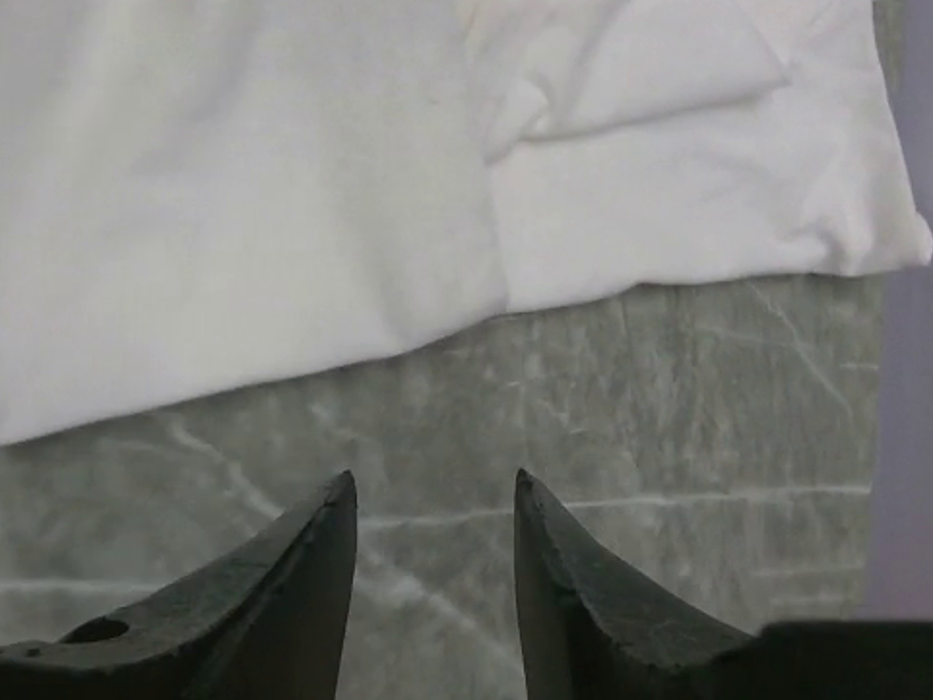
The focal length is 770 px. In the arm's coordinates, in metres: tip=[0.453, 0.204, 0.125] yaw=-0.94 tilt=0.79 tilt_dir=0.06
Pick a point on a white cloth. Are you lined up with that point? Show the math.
White cloth: at (140, 173)
Going straight down, the gripper lands at: (281, 387)
Gap right in the picture ≈ -0.037 m
Gap up in the picture ≈ 0.065 m
Picture right, in the arm's axes = (cos(yaw), sin(yaw)) = (cos(-0.94), sin(-0.94)) = (0.590, -0.808)
Picture up, in the arm's axes = (-sin(yaw), cos(yaw)) = (0.808, 0.590)
Move = gap right × picture right + gap up × picture up = -0.037 × (0.590, -0.808) + 0.065 × (0.808, 0.590) = (0.031, 0.068) m
New position = tip + move = (0.453, 0.204) + (0.031, 0.068) = (0.484, 0.272) m
Length of the move = √(0.031² + 0.068²) = 0.075 m
Lined up (within 0.02 m)? 0.075 ≥ 0.02, so no
